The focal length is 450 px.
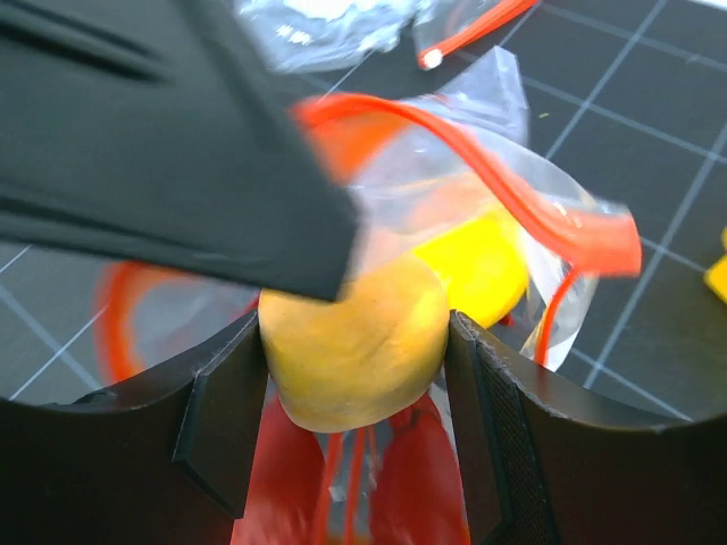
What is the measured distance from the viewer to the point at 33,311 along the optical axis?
34.6 cm

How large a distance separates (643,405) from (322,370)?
0.837 feet

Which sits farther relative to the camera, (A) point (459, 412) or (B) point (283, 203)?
(A) point (459, 412)

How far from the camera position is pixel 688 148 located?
14.38 inches

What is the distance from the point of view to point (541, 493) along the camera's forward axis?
6.9 cm

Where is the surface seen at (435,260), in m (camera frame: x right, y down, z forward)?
(0.028, -0.005, 0.176)

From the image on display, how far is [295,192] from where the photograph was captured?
6.3 cm

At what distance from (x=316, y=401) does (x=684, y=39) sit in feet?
1.672

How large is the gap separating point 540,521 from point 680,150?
40.0 cm

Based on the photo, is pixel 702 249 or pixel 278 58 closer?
pixel 702 249

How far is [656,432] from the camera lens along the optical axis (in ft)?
0.137

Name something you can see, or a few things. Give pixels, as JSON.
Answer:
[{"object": "glossy red lobster", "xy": [398, 488]}]

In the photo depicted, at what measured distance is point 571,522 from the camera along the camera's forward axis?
64mm

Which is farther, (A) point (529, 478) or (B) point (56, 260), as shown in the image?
(B) point (56, 260)

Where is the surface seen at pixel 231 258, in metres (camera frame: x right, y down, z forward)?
(-0.019, -0.002, 0.062)

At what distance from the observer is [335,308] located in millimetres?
117

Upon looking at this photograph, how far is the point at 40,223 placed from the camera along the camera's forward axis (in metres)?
0.052

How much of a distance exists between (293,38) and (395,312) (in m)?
0.419
